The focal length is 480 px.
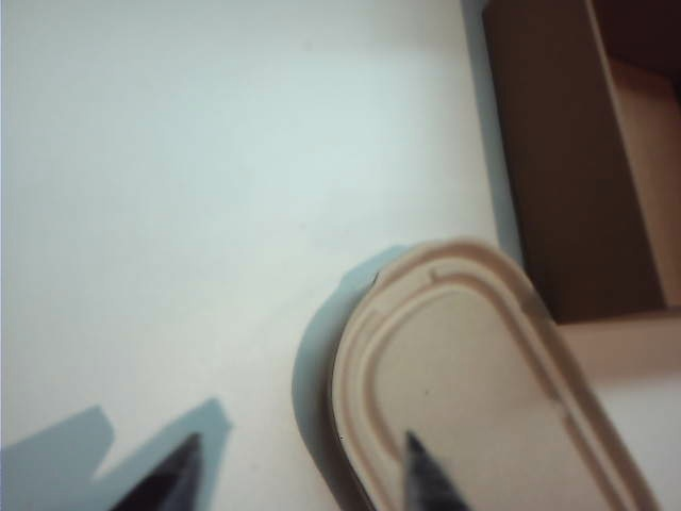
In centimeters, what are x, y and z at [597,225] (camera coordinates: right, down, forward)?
(11.6, -1.5, 22.6)

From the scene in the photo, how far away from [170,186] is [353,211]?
0.07 metres

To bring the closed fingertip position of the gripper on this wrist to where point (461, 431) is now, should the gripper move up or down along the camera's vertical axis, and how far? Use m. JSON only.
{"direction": "down", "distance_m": 0.033}

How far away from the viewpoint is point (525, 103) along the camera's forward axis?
26.6cm

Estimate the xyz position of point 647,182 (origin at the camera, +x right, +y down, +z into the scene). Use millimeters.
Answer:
(199, -50, 325)

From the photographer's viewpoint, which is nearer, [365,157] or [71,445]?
[71,445]

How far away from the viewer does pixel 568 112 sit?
244 millimetres

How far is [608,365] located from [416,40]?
0.20m

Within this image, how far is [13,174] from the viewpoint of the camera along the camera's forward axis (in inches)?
5.99

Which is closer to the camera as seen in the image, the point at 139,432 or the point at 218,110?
the point at 139,432

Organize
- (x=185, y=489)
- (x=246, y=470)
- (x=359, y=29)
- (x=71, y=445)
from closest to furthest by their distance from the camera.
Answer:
(x=185, y=489)
(x=71, y=445)
(x=246, y=470)
(x=359, y=29)

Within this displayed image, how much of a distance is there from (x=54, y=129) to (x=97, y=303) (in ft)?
0.20

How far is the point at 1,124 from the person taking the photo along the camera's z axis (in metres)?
0.15

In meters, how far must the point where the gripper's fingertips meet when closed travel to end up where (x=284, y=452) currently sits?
0.08

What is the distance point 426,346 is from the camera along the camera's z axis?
0.647 feet

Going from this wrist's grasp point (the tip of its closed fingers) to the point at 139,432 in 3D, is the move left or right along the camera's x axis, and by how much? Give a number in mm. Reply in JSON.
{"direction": "left", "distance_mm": 55}

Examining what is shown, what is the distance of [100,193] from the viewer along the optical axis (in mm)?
163

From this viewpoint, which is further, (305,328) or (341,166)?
(341,166)

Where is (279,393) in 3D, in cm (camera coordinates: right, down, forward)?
(-2.5, 4.9, 17.3)

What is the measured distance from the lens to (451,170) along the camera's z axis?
24.5 cm

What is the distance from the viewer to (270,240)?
18.7 centimetres

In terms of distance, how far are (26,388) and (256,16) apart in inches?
6.69

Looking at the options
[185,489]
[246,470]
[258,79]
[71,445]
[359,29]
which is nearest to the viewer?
[185,489]

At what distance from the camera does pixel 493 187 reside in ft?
0.84

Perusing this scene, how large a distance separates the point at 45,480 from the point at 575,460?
0.689 ft

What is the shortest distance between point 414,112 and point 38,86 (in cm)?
16.0

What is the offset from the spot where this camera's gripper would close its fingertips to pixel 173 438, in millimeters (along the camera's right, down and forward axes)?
(-46, 19, 58)
